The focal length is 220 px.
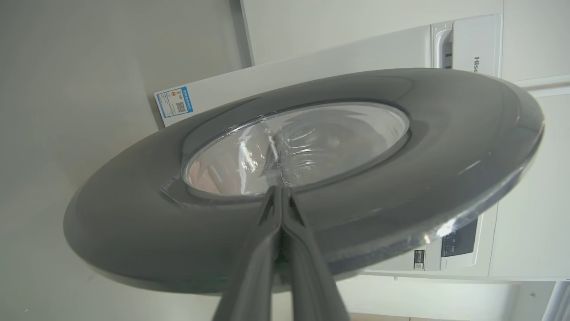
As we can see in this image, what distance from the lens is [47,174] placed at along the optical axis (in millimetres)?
373

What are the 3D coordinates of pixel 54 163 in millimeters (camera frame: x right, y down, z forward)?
(-434, -11, 384)

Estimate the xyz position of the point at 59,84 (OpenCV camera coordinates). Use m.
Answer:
(-0.441, -0.165, 0.396)

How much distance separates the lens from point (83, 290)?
42.5 centimetres

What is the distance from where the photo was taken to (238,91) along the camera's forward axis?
0.484 meters

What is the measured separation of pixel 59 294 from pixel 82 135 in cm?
31.2

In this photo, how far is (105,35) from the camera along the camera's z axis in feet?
1.610

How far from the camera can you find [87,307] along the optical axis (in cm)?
43.0

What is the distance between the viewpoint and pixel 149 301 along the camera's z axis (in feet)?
1.961

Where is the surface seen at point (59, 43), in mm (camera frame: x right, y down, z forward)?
(-445, -248, 394)

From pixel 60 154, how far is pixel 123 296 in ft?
1.207

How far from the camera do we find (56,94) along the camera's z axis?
15.40 inches

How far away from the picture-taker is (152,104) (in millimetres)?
593

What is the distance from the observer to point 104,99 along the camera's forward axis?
487 millimetres

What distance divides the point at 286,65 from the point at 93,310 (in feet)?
2.185
